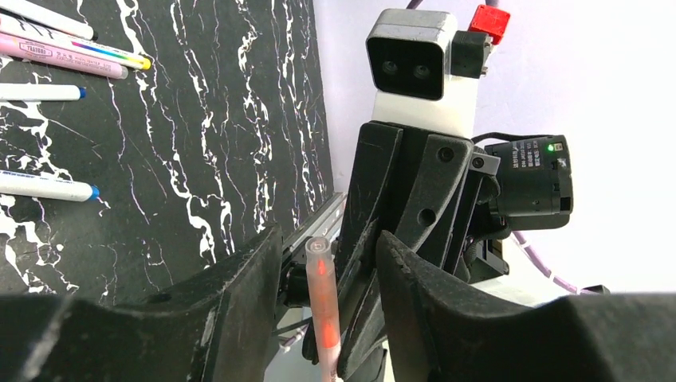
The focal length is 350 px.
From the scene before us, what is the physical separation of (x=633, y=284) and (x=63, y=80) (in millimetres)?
854

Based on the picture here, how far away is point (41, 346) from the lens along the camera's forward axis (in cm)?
3.3

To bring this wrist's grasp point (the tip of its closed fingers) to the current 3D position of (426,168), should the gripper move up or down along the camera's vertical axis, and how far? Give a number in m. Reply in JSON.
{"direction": "up", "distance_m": 0.032}

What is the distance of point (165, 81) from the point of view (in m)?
0.31

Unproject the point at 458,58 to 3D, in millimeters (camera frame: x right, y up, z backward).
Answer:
(65, 69, -174)

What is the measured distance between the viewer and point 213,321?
69mm

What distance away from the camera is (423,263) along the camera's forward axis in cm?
10.4

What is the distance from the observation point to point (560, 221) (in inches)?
9.85

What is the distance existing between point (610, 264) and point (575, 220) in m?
0.11

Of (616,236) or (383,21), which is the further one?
(616,236)

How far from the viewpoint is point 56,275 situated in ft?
0.75

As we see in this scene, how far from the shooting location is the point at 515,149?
240 millimetres

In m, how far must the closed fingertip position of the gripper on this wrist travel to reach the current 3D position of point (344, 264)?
0.02

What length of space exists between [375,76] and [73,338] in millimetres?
187

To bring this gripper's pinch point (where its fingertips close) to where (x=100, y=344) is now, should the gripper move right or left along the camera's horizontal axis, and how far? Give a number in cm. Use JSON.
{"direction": "left", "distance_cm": 2.6}

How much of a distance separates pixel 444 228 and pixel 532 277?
8.39 inches

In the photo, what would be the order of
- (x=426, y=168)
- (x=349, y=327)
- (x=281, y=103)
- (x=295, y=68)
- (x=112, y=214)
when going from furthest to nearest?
(x=295, y=68), (x=281, y=103), (x=112, y=214), (x=426, y=168), (x=349, y=327)

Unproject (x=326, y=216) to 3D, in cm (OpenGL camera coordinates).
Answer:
(-1.1, -4.4, -67.9)

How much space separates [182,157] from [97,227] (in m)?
0.10

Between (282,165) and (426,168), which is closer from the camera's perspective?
(426,168)

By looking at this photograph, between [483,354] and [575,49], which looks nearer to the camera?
[483,354]

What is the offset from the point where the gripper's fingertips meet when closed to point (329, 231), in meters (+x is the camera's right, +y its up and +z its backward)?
(-0.003, -0.058, -0.550)

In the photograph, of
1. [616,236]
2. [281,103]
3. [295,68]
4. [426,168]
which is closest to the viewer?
[426,168]

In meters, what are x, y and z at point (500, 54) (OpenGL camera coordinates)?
(0.279, 0.232, -0.567)

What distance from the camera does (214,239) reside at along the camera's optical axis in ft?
1.23

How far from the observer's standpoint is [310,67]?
0.59 meters

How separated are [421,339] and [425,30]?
0.478 feet
